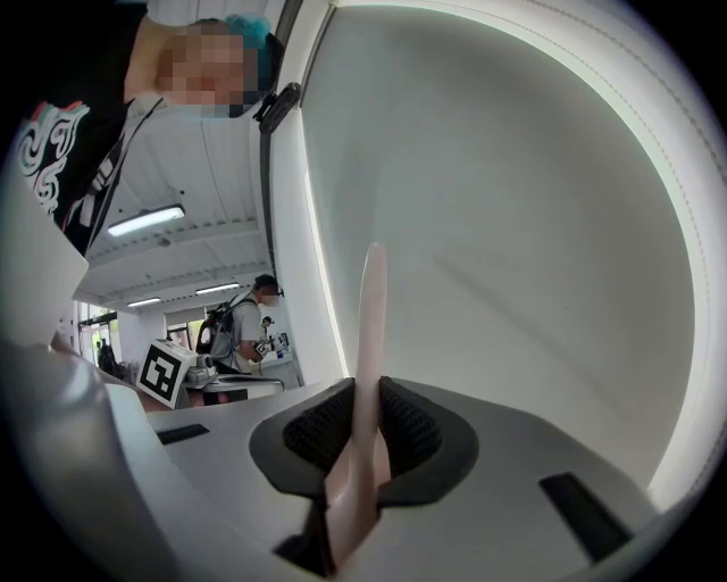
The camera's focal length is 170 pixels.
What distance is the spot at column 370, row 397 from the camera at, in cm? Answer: 9.7 centimeters.
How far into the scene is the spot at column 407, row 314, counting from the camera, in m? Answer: 0.281 meters.
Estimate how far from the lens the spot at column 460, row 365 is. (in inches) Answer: 7.6 inches.
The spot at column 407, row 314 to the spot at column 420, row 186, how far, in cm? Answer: 19.8 centimeters.
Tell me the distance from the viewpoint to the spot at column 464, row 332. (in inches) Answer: 7.4 inches.
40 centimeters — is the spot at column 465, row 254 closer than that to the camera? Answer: Yes.
